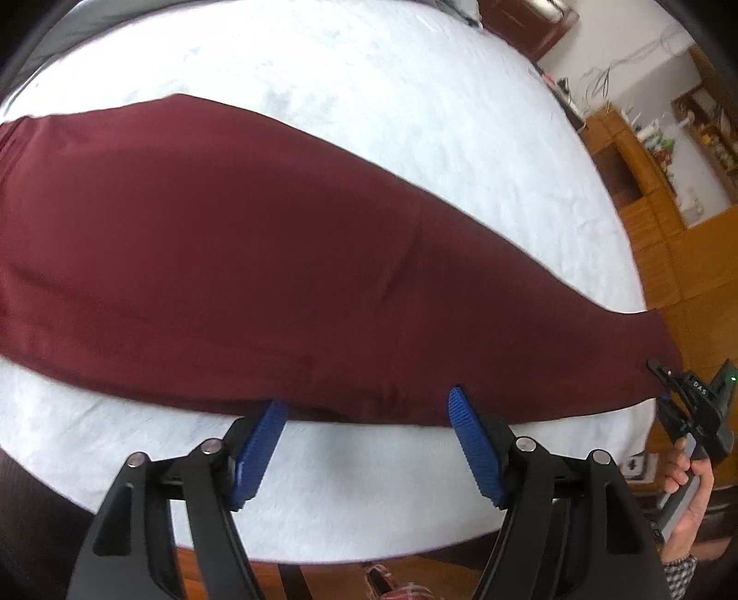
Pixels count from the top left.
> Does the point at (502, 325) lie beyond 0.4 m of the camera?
No
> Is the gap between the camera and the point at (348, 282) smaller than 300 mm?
Yes
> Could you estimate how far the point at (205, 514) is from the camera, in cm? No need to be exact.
4
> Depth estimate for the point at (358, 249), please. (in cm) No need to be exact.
18
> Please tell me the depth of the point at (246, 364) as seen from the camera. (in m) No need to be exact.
0.15
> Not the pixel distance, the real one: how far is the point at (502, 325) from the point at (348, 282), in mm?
134
